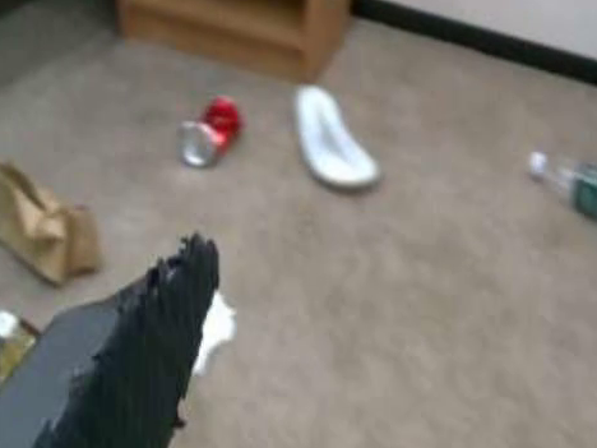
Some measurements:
Q: Who's closer to the camera, the spot at pixel (46, 37) or the spot at pixel (544, 230)?
[A] the spot at pixel (544, 230) [B] the spot at pixel (46, 37)
A: A
Q: Need the farther of the spot at pixel (274, 118) and the spot at pixel (471, 37) from the camera.
[A] the spot at pixel (471, 37) [B] the spot at pixel (274, 118)
A: A
Q: camera to the spot at pixel (257, 160) distance pls
[A] 152 cm [B] 105 cm
A: B
Q: How far would I have to move to get from the spot at pixel (257, 160) to the spot at pixel (129, 112) in a straight line?
[A] 24 cm [B] 48 cm
A: A
Q: For the spot at pixel (129, 112) and the spot at pixel (537, 86), which is farther from the camera?
[A] the spot at pixel (537, 86) [B] the spot at pixel (129, 112)
A: A
Q: Please give distance of the spot at pixel (46, 37) from the spot at pixel (471, 37).
[A] 92 cm [B] 168 cm
A: A
